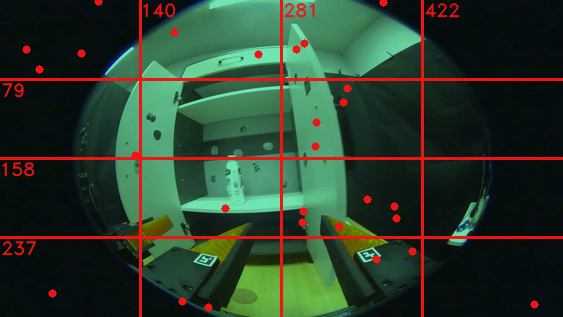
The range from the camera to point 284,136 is 74.6 cm.
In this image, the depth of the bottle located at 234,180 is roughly 50.9 cm.
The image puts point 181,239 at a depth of 35.5 cm.
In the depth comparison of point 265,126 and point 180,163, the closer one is point 180,163.
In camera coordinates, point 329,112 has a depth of 17.6 cm.
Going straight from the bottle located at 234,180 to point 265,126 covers 38.6 cm.
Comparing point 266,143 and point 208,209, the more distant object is point 266,143.
